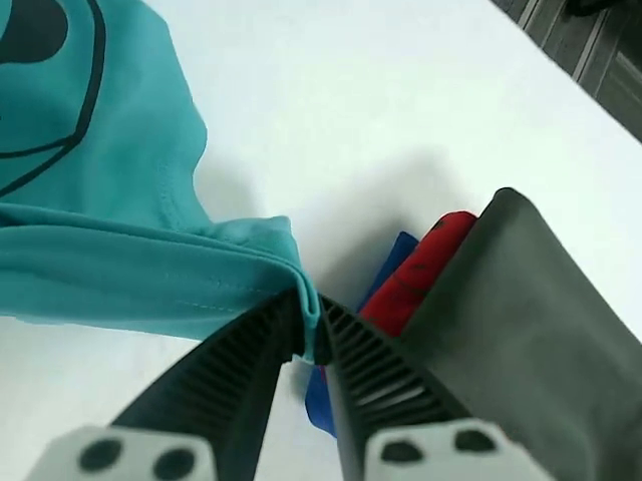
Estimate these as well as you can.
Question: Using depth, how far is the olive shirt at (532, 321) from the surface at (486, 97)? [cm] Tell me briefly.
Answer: Somewhere around 18.3 centimeters.

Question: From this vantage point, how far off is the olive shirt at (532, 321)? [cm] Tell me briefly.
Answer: About 20.9 centimeters from the camera.

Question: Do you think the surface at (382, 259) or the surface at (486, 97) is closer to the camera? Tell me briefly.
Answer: The surface at (382, 259) sits closer.

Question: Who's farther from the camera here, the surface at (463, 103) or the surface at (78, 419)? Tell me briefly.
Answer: The surface at (463, 103) sits farther back.

